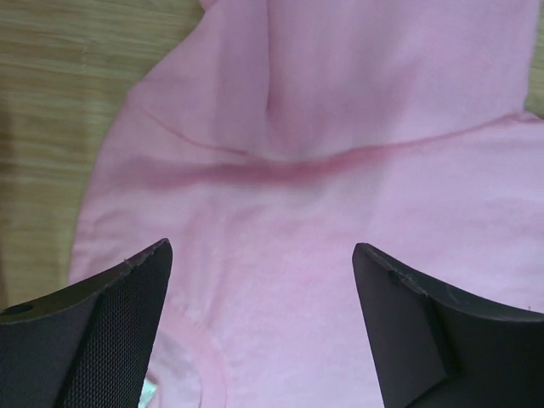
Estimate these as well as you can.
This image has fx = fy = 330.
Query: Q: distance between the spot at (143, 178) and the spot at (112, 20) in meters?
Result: Straight-line distance, the spot at (143, 178) to the spot at (112, 20): 0.076m.
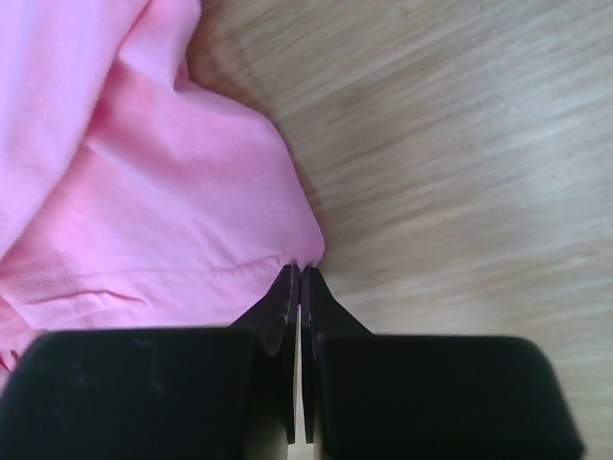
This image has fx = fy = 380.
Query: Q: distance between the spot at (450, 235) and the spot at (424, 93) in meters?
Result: Straight-line distance, the spot at (450, 235) to the spot at (424, 93): 0.050m.
